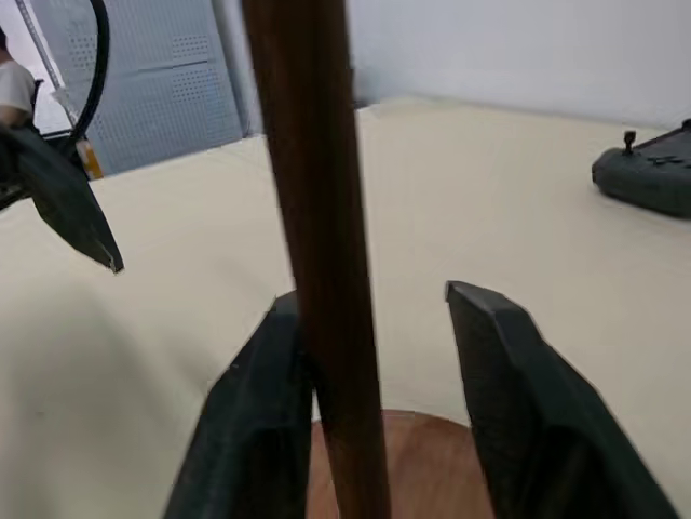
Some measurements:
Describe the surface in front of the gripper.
It is a broad, plain, cream-coloured surface like a tabletop.
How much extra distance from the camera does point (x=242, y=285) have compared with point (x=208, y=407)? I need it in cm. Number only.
26
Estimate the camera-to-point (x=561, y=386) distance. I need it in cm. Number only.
6
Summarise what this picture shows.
A gripper's two black fingers are spread around an upright dark brown wooden pole with a round wooden piece at its foot, on a pale surface with another black gripper tip at the left and a dark device at the right.
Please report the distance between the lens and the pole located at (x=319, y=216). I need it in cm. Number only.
6
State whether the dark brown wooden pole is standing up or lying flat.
The pole is standing upright, with a slight tilt in the view.
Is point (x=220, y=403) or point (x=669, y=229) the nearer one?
point (x=220, y=403)
